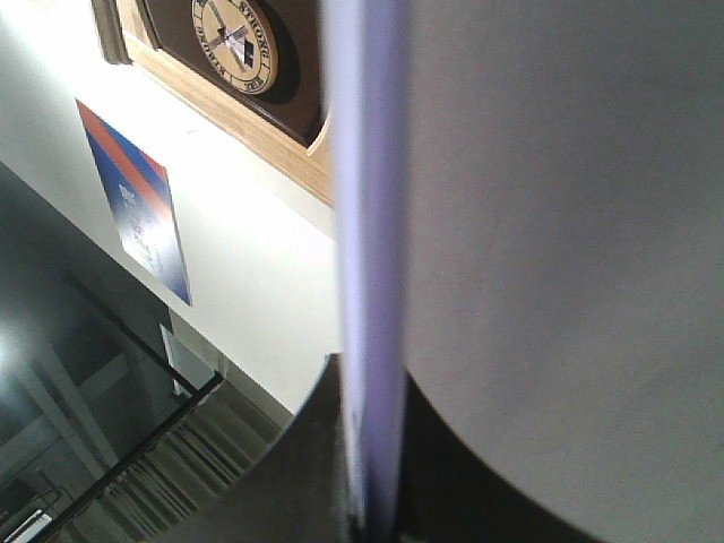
In this image, point (x=141, y=162) is behind point (x=274, y=72) by roughly 48.9cm.
The distance of point (x=119, y=210) from point (x=141, y=162) is about 34.2cm.
Point (x=669, y=57) appears at a camera distance of 32.0cm.
Between point (x=114, y=24) and point (x=438, y=324), the lens is nearest to point (x=438, y=324).
The image puts point (x=119, y=210) at a depth of 153.2cm.
Point (x=572, y=446) lies at roughly 53.8cm from the camera.
